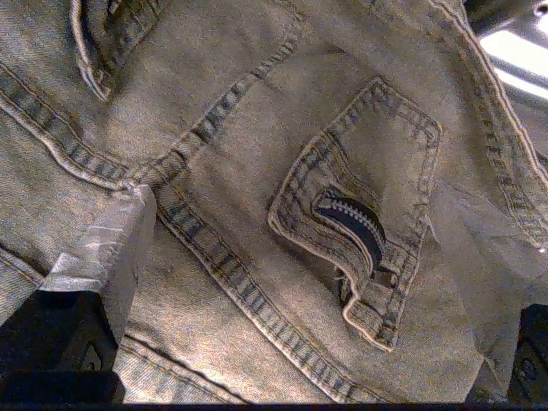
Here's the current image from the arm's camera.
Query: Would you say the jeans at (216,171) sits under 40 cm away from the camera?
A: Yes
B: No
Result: A
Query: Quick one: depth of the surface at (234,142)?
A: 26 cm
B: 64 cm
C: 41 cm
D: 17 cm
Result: D
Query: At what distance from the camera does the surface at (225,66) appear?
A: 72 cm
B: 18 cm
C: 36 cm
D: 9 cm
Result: B
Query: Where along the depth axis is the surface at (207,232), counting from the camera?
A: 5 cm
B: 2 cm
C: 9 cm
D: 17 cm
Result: D
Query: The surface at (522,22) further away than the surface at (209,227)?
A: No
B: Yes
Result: B
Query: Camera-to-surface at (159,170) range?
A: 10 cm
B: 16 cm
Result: B
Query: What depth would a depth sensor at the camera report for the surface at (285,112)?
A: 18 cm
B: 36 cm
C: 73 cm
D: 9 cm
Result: A
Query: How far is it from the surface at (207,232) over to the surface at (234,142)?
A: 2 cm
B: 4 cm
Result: B
